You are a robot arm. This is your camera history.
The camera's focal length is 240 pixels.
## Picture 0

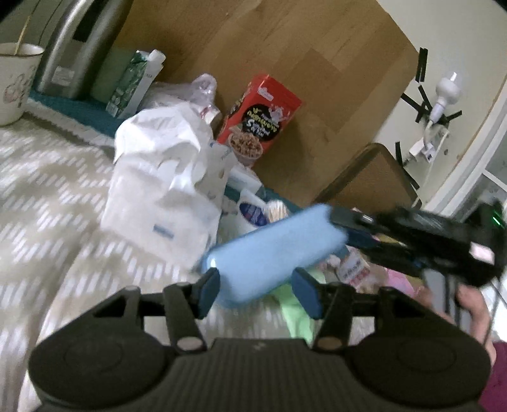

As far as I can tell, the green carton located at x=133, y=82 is 11.4 inches from the camera.
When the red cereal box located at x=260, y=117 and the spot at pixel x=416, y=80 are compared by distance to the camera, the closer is the red cereal box located at x=260, y=117.
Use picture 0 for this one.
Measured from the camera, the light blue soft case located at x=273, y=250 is 6.6 inches away.
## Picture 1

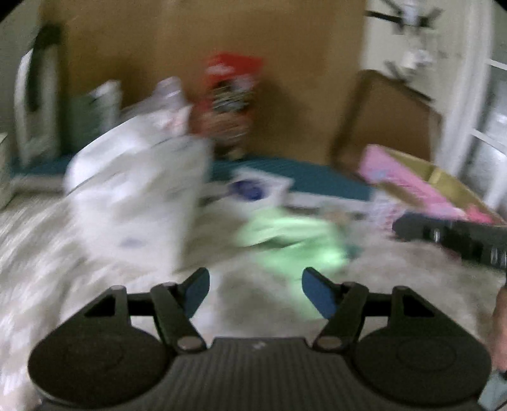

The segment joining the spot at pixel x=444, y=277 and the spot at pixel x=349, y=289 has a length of 9.8 inches.
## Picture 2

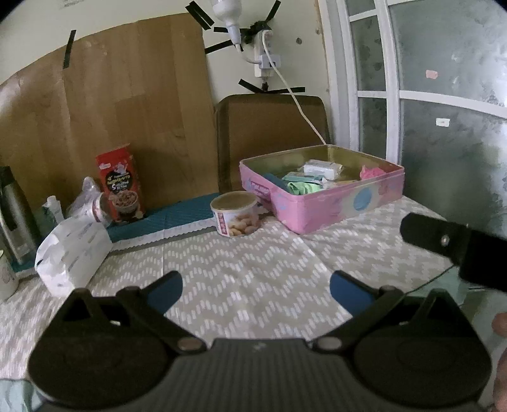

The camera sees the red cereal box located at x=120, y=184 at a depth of 19.1 inches.
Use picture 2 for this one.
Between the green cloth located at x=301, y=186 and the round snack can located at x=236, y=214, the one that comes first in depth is the round snack can.
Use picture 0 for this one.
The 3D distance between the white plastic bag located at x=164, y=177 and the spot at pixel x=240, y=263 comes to 3.0 inches.
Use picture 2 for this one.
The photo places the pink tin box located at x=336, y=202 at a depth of 15.4 inches.
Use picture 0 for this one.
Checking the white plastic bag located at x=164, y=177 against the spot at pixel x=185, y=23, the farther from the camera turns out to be the spot at pixel x=185, y=23.
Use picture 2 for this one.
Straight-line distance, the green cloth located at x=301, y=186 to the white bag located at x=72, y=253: 17.9 inches.
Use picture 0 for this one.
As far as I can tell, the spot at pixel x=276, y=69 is 16.3 inches from the camera.
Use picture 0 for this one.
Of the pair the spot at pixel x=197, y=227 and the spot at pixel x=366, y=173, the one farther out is the spot at pixel x=366, y=173.
